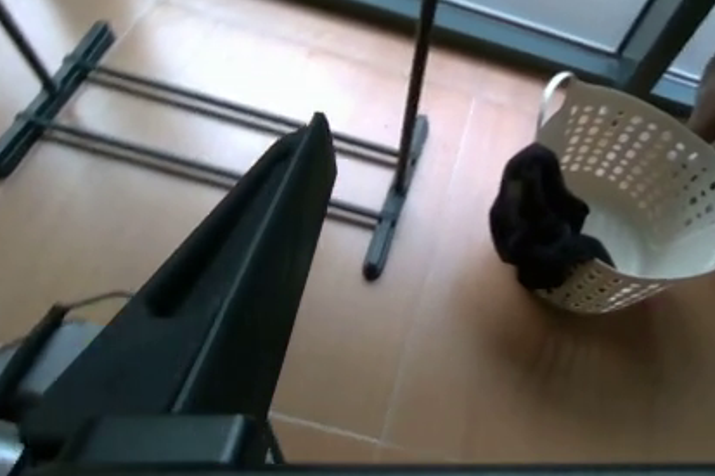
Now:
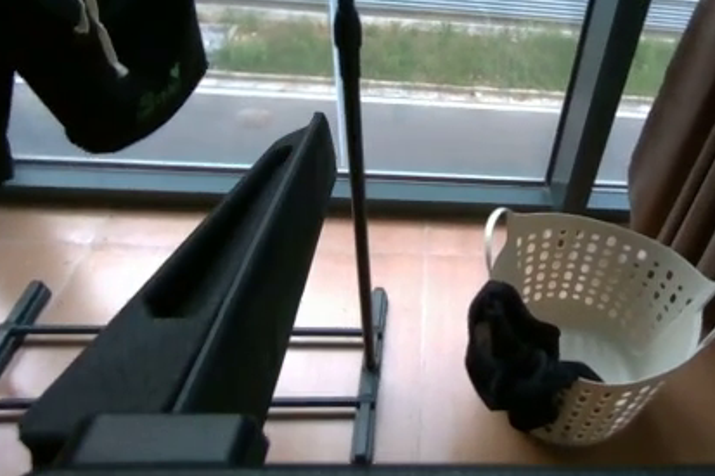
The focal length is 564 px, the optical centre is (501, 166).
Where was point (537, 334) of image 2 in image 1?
[566, 207]
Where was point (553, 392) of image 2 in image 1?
[566, 263]
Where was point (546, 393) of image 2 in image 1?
[559, 263]
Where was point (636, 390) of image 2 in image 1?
[644, 284]
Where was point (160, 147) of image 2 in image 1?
out of view
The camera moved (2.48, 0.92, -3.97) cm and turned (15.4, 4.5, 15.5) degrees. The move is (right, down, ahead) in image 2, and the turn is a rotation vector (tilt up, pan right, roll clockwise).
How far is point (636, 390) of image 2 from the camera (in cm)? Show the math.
In image 1: (644, 284)
Lens distortion: small
Corrected for the turn = (644, 284) rotated by (-15.4, -4.5, -15.5) degrees = (658, 408)
Parallax in x = 658 - 636 = 22 px
Pixels from centre = 658 - 501 = 157 px
Depth = (focal length × move right - pixels from centre × move ahead) / parallax = (564 × 2.48 - 157 × (-3.97)) / 22 = (1398.72 - (-623.29)) / 22 = 2022.01 / 22 = 91.9 cm
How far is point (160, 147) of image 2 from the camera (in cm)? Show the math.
In image 1: out of view, so can't triangulate
Depth ≈ 150.4 cm
